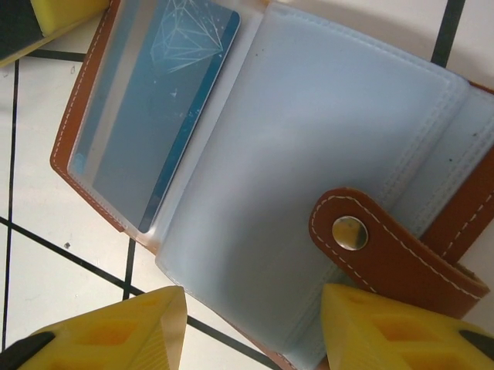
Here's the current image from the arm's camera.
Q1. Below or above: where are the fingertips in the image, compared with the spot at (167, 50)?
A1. below

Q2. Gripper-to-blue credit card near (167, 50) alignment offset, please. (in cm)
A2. 3.0 left, 6.8 up

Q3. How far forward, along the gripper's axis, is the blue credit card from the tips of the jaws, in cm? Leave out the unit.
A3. 4.6

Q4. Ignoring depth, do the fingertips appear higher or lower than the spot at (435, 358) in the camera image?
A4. higher

